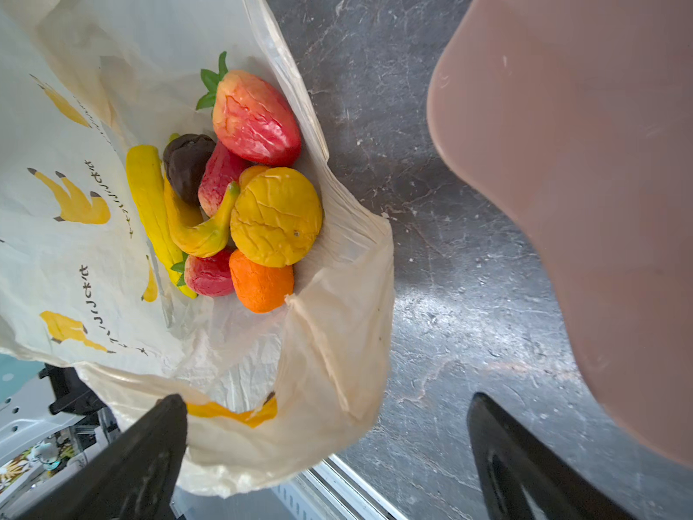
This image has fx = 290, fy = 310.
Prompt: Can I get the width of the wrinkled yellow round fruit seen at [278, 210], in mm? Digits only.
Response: 59

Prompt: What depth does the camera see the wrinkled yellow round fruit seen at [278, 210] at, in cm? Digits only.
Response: 19.5

